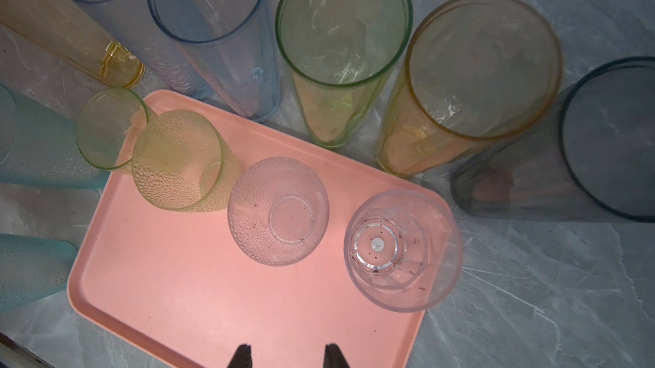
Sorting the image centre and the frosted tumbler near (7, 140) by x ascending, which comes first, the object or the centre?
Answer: The object.
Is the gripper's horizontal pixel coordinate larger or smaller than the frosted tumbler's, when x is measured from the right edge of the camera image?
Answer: Smaller.
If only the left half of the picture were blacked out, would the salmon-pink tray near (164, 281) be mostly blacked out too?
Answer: Yes.
